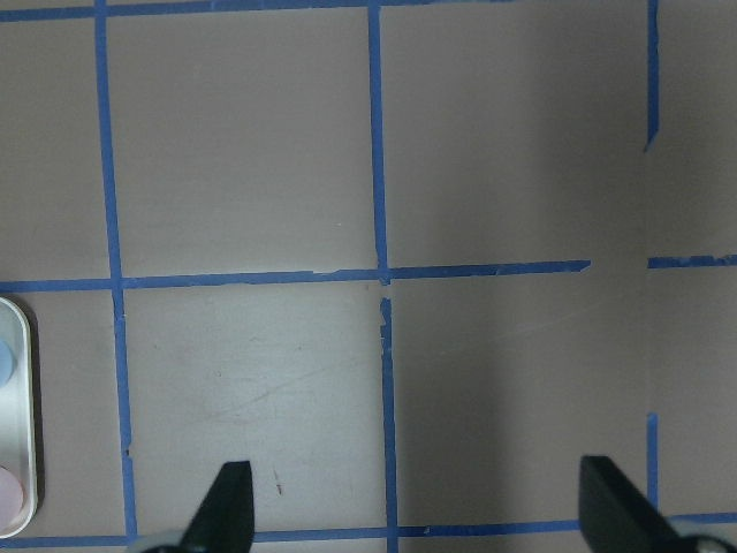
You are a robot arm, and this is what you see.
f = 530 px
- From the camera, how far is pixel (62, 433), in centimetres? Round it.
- I'd say 49 centimetres.
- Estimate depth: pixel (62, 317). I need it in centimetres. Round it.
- Maybe 48 centimetres.
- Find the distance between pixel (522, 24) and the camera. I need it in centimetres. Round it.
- Close to 47 centimetres.
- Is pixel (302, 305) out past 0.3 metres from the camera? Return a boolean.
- true
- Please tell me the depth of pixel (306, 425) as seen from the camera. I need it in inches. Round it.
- Its depth is about 19 inches.
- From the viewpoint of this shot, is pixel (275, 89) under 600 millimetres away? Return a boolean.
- true
